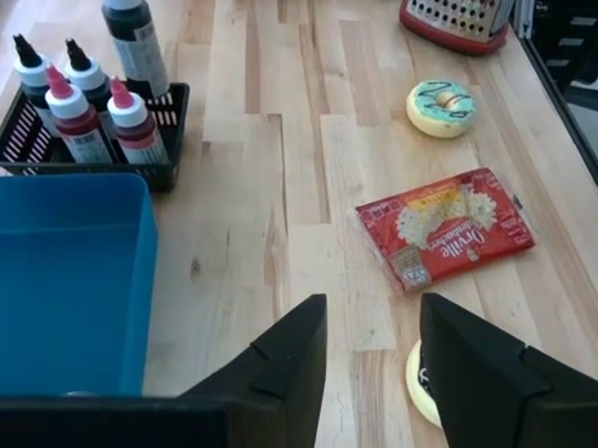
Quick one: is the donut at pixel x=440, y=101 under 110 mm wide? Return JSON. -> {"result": true}
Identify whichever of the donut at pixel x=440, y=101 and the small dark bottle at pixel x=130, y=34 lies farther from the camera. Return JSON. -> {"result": "donut"}
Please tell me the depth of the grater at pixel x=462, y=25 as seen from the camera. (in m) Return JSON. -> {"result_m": 0.562}
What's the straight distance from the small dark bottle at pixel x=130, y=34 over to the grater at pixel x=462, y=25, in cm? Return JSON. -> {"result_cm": 42.5}
